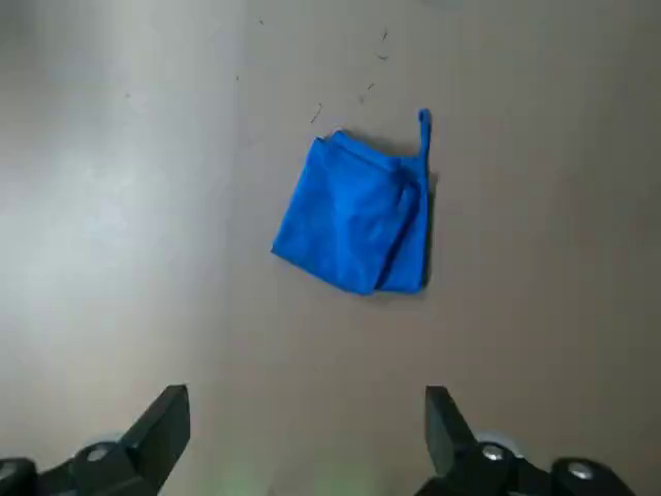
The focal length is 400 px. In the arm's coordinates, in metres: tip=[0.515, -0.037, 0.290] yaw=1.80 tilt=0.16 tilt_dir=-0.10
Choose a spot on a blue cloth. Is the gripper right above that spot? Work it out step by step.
Blue cloth: pixel (356, 215)
Going straight down, the gripper lands at: (337, 233)
Error right in the image ≈ 0.020 m
Error up in the image ≈ 0.020 m
Image right, in the arm's axes = (cos(yaw), sin(yaw)) = (cos(1.80), sin(1.80)) = (-0.227, 0.974)
Image up, in the arm's axes = (-sin(yaw), cos(yaw)) = (-0.974, -0.227)
Move = error right × image right + error up × image up = 0.020 × (-0.227, 0.974) + 0.020 × (-0.974, -0.227) = (-0.024, 0.015) m
New position = tip + move = (0.515, -0.037) + (-0.024, 0.015) = (0.491, -0.022) m
Length of the move = √((-0.024)² + 0.015²) = 0.028 m
Lined up (within 0.02 m)? 0.028 ≥ 0.02, so no
